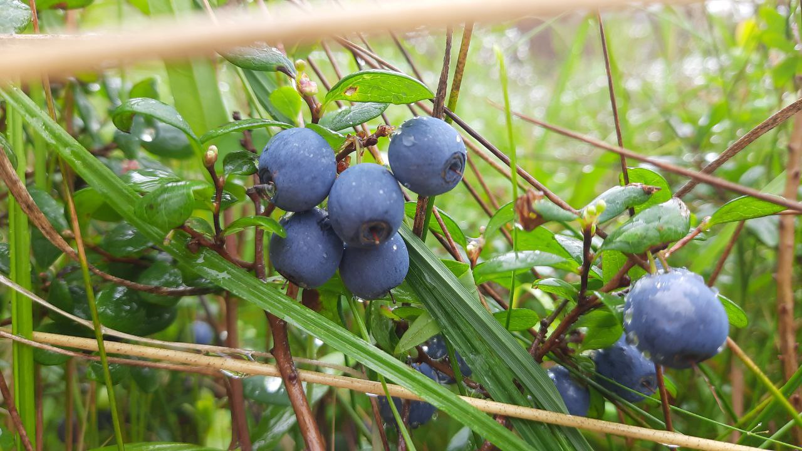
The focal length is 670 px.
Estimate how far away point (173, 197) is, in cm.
7.4
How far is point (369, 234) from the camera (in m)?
0.074
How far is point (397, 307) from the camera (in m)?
0.095
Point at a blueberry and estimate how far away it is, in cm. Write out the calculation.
Position in the image: (675, 319)
Endpoints: (628, 293), (723, 344)
Span in pixels = √((723 − 628)² + (344 − 293)²) = 108 px
Actual span ≈ 1.1 cm
Depth = focal length × actual span ÷ span in pixels = 670 × 1.1 ÷ 108 = 6.8 cm
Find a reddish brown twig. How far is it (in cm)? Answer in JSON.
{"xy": [663, 397], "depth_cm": 8.6}
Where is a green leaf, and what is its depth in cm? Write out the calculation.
Position in the image: (378, 88)
Endpoints: (329, 90), (434, 94)
Span in pixels = √((434 − 329)² + (94 − 90)²) = 105 px
Actual span ≈ 1.2 cm
Depth = focal length × actual span ÷ span in pixels = 670 × 1.2 ÷ 105 = 7.7 cm
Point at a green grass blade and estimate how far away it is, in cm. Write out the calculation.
Position in the image: (25, 281)
Endpoints: (13, 108), (22, 447)
Span in pixels = √((22 − 13)² + (447 − 108)²) = 339 px
Actual span ≈ 4.6 cm
Depth = focal length × actual span ÷ span in pixels = 670 × 4.6 ÷ 339 = 9.1 cm
